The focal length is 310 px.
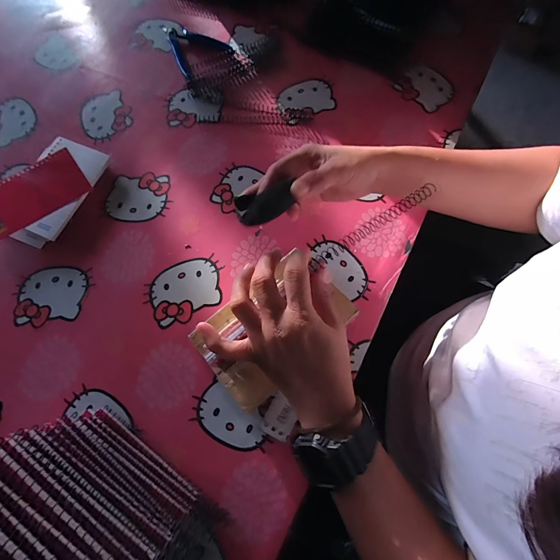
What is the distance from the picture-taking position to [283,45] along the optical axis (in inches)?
18.82

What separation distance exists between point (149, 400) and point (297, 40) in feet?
1.802

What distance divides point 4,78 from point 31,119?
10.5cm

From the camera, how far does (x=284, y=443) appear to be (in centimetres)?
31.1

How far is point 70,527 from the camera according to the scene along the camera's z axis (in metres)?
0.178

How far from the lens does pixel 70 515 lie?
18.5 cm

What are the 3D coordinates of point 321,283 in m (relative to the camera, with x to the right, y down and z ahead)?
(0.036, 0.003, 0.266)

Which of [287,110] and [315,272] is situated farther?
[287,110]

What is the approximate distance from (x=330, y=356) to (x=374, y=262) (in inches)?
6.88

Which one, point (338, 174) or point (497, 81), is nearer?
point (338, 174)

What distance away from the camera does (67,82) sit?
47.0 cm

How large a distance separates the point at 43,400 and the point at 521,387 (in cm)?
42.7

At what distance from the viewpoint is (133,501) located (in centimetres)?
23.3

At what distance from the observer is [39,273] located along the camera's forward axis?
1.225 ft

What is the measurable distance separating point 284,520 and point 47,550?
0.662 feet

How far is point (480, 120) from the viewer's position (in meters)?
1.531

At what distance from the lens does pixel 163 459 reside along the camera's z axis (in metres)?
0.303

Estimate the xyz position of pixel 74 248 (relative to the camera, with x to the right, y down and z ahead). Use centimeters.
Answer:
(-25.6, -4.0, 38.3)

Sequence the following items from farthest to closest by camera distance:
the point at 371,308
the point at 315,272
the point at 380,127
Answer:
the point at 380,127, the point at 371,308, the point at 315,272

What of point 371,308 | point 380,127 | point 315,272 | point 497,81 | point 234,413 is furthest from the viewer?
point 497,81

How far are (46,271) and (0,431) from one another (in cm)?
17.6

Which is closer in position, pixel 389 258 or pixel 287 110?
pixel 389 258

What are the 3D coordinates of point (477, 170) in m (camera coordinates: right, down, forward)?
(0.194, -0.108, 0.303)
